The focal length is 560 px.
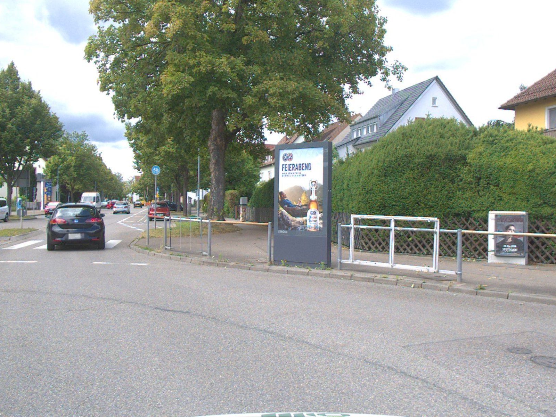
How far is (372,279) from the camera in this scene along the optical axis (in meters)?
10.7

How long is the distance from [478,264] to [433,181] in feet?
7.97

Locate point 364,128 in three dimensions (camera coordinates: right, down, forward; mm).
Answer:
(8576, -7523, 55579)

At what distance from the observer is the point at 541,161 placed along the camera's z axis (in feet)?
40.6

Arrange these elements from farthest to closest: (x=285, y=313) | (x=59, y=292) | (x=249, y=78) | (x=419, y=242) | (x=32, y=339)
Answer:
(x=249, y=78) > (x=419, y=242) > (x=59, y=292) > (x=285, y=313) > (x=32, y=339)

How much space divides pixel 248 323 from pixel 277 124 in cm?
1310

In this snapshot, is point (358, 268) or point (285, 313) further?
point (358, 268)

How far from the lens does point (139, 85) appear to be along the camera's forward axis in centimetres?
2503

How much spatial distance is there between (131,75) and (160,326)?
20.9 metres

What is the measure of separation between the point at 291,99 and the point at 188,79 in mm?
4104

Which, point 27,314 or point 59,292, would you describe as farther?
point 59,292

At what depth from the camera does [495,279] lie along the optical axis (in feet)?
33.5

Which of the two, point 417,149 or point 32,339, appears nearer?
point 32,339

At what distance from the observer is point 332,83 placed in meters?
24.0

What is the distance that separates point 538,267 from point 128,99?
19.6 meters

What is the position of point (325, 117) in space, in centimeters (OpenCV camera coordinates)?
(205, -374, 2426)

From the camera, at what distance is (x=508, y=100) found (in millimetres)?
31670

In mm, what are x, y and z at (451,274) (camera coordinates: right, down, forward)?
(3335, 1201, 10796)

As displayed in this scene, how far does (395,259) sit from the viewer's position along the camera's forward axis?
13.1 metres

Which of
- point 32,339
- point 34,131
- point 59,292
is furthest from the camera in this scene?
point 34,131

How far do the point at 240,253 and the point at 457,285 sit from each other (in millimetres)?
6527

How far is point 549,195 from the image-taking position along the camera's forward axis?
12.3m

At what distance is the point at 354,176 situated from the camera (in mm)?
15213
